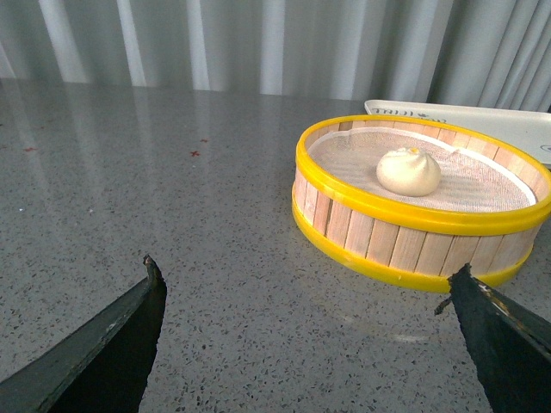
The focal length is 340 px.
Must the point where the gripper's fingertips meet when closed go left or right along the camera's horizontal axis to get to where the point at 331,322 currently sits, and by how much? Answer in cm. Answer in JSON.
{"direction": "right", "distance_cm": 2.7}

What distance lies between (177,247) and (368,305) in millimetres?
156

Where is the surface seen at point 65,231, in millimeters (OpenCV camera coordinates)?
(-182, 17, 295)

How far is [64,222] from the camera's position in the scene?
306 mm

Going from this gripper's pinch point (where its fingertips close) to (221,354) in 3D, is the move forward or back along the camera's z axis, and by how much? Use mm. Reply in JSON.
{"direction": "forward", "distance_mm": 97}

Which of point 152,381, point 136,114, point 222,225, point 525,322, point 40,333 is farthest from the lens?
point 136,114

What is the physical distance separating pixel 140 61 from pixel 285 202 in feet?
1.771

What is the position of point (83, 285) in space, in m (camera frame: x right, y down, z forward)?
(-0.135, 0.052, 0.242)

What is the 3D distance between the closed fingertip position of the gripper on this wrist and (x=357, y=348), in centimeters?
12.9

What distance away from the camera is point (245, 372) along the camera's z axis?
7.48 inches

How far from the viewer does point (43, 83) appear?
0.761 meters

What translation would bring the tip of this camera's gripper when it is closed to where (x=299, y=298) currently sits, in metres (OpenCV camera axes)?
(0.008, 0.039, 0.138)

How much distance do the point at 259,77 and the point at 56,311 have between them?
0.623m

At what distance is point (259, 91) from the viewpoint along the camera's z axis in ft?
2.424

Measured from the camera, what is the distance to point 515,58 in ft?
2.176

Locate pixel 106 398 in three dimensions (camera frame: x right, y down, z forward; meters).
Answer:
(-0.035, 0.039, 0.071)

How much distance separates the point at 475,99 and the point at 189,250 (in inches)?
27.55

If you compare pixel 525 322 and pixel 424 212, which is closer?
pixel 525 322

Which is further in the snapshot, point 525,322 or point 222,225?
point 222,225

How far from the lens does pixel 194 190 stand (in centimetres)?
36.4

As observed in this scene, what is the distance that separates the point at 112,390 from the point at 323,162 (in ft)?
1.001

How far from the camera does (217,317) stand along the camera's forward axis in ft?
0.728

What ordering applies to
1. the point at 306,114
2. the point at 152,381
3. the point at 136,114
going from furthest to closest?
the point at 306,114 → the point at 136,114 → the point at 152,381

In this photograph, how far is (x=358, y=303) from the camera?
0.238 m

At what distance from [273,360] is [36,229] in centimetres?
23.9

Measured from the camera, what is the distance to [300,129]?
55.5 centimetres

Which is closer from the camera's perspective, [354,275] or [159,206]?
[354,275]
